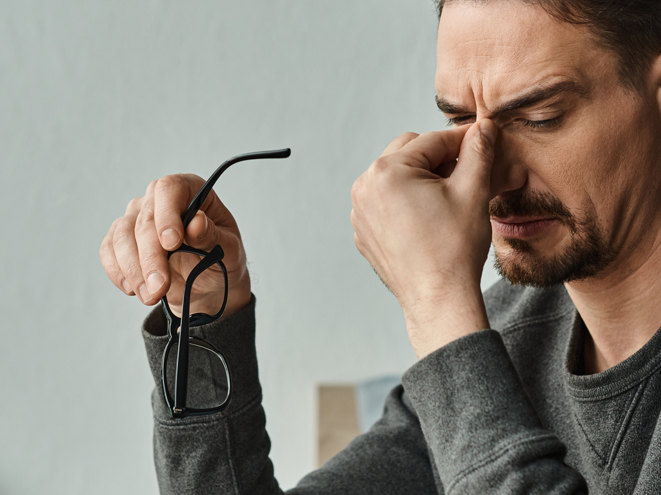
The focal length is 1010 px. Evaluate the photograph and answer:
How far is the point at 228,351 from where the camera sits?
3.45ft

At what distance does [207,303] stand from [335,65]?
3.85 ft

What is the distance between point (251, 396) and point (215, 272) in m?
0.14

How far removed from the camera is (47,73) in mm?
2106

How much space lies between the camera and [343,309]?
218cm

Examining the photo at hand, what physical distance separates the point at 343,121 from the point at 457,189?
1.28 m

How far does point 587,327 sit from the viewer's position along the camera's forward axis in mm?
1140

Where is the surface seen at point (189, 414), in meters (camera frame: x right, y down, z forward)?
(-0.14, 0.17, 1.03)

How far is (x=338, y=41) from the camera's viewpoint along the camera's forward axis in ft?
7.05

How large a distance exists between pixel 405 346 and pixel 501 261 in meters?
1.14

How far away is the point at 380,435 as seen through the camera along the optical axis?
3.92ft

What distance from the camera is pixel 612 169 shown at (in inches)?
38.8

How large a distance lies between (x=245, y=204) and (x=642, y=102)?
1263mm

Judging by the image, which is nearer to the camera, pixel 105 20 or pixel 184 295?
pixel 184 295

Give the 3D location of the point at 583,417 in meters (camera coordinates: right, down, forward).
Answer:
(0.26, 0.18, 1.04)

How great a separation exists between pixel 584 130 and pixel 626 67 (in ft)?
0.27

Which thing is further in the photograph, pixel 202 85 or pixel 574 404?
pixel 202 85

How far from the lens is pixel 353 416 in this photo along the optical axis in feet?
6.72

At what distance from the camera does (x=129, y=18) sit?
2.11 meters

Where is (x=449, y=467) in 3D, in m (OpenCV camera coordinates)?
(0.09, 0.17, 0.78)
